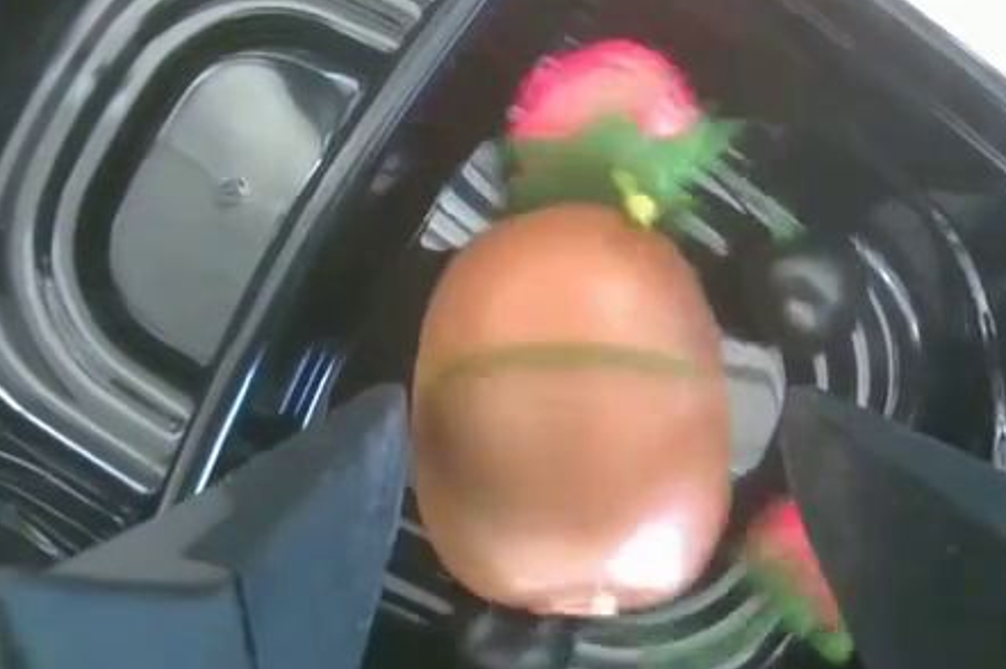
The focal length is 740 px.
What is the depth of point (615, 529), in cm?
10.9
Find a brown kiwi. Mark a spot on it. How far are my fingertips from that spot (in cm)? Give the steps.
Where the fingertips would meet: at (599, 439), depth ≈ 10.9 cm
Brown kiwi: at (574, 406), depth ≈ 11.1 cm
Forward = object depth − fingertip depth = 11.1 − 10.9 = 0.2 cm
Right of the fingertips ≈ -0.4 cm
Down from the fingertips ≈ -0.5 cm
Distance = √(forward² + right² + down²) = √(0.2² + (-0.4)² + (-0.5)²) = 0.7 cm
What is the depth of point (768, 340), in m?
0.154
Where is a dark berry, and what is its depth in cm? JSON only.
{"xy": [800, 294], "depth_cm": 15.0}
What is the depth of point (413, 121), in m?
0.122
